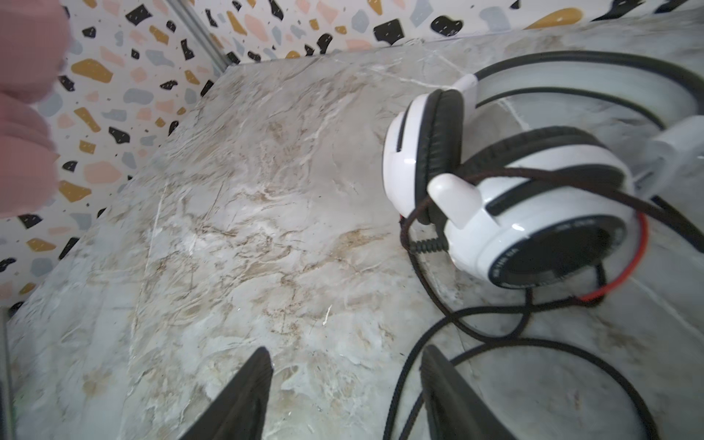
Question: Pick the farther one: the white headset @ x=514, y=213 or the point at x=324, y=51.
Answer: point at x=324, y=51

Question: Pick the farther one: the point at x=513, y=275 or the point at x=206, y=76.
Answer: point at x=206, y=76

Question: Pick the farther one: the point at x=470, y=216 or the point at x=166, y=228.
Answer: point at x=166, y=228

Question: Pick the farther one: the point at x=239, y=292 or the point at x=435, y=308.
Answer: point at x=239, y=292

Question: If you measured straight from the white headset @ x=514, y=213 to the point at x=206, y=76 with a ruler, what would you get? [centimeters]
Answer: 85.2

